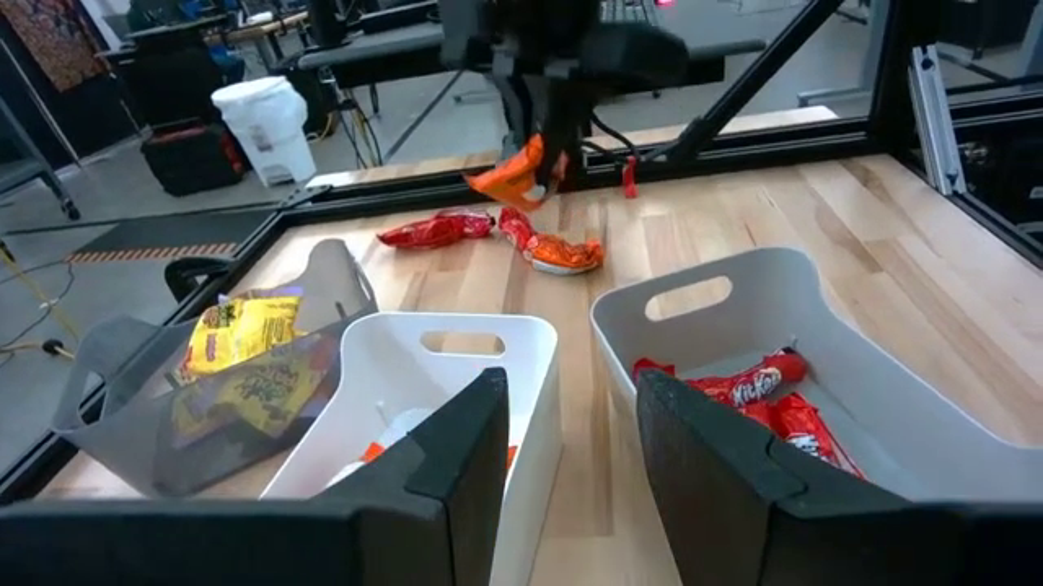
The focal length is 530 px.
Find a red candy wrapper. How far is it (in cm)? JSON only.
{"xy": [458, 225], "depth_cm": 56.9}
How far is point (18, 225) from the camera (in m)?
3.664
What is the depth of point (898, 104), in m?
0.545
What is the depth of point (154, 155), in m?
3.441
